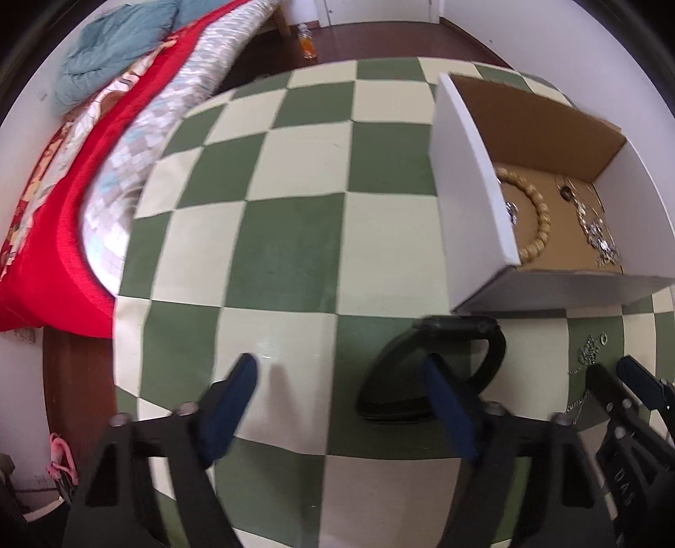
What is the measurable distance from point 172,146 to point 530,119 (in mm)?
348

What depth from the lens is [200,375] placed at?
144 millimetres

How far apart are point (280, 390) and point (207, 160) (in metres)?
0.21

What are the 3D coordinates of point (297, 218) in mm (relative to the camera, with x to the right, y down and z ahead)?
(-27, -44, 166)

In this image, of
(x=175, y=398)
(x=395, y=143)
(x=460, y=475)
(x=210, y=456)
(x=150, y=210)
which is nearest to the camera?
(x=210, y=456)

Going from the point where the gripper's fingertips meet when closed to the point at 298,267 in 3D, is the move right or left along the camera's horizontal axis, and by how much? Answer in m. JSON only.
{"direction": "left", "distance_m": 0.024}

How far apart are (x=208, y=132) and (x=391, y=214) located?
0.22 meters

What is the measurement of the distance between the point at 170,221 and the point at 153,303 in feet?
0.24

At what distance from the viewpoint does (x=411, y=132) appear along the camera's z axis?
0.18 metres

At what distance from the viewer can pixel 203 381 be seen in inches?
5.62

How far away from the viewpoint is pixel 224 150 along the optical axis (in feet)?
0.66

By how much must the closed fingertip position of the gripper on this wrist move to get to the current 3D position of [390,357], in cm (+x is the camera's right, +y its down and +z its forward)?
(2.7, 0.3, 0.2)

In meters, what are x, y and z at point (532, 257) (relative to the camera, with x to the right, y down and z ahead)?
(0.122, -0.018, 0.130)

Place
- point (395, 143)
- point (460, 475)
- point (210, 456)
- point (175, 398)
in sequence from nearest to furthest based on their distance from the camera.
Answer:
point (210, 456) → point (460, 475) → point (175, 398) → point (395, 143)

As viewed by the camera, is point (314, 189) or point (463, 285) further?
point (314, 189)

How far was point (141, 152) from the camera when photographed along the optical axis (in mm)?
241

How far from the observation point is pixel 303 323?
145 mm

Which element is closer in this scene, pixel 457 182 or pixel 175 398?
pixel 457 182

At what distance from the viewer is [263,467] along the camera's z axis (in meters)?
0.12

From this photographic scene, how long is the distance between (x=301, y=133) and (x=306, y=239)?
106 millimetres

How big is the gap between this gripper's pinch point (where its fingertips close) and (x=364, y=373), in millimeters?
18

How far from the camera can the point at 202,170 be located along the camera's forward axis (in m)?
0.20

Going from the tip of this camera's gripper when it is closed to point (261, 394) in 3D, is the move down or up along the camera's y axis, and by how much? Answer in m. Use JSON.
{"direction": "down", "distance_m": 0.028}

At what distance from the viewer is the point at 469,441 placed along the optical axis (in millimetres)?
63

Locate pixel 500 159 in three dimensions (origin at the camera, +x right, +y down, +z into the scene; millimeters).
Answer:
(124, -97, 153)

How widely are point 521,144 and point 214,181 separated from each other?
0.25m

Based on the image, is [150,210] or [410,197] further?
[150,210]
